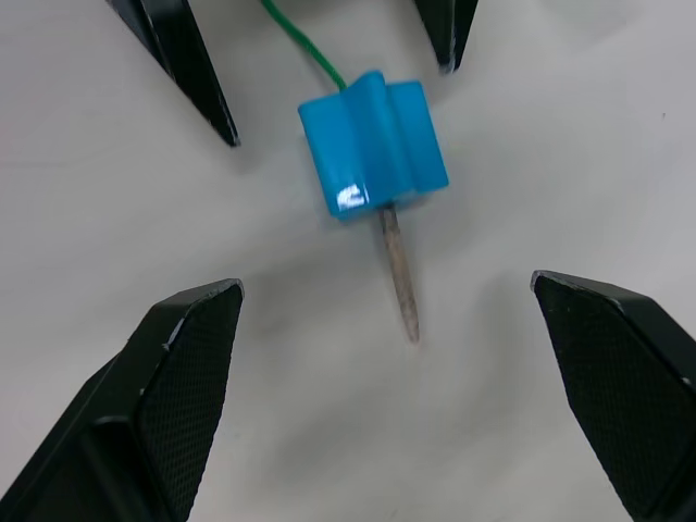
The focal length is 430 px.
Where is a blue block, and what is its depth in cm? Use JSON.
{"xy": [371, 133], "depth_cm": 10.6}
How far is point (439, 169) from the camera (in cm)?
11.1
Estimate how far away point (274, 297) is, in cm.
11.6
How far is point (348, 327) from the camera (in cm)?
11.9
